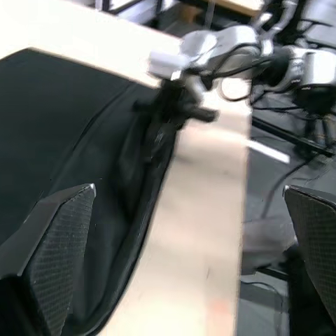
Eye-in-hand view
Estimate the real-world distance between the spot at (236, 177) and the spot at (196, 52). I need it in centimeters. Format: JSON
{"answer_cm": 17.4}
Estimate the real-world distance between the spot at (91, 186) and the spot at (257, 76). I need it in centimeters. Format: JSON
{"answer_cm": 35.2}
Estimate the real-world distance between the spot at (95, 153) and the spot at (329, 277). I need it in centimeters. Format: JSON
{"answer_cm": 27.6}
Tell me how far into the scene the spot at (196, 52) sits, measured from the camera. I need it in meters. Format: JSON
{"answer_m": 0.350}
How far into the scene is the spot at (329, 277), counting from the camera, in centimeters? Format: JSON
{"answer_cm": 7.7}
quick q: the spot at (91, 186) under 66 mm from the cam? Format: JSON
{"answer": false}
